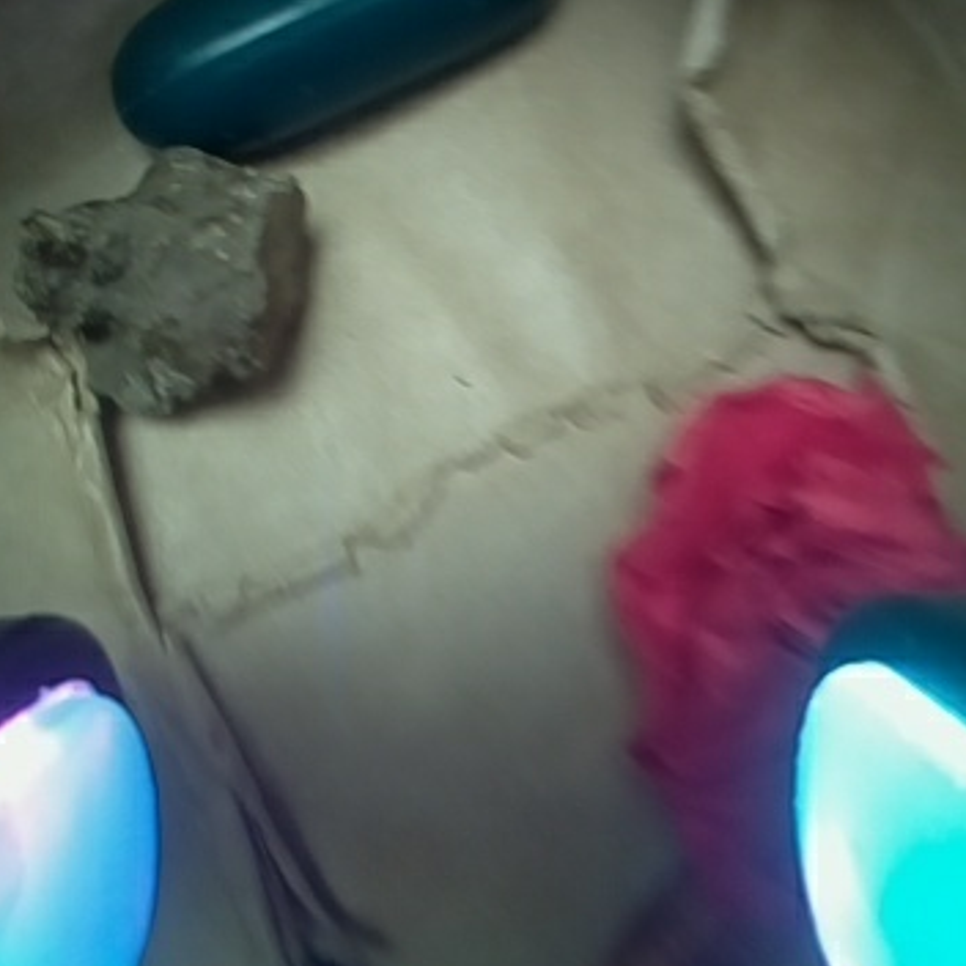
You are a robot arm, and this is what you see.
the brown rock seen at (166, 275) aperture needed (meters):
0.035
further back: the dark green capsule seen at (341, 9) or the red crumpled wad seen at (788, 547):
dark green capsule
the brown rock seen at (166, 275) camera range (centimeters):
11.3
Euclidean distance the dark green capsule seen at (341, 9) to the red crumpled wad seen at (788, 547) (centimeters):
9.4
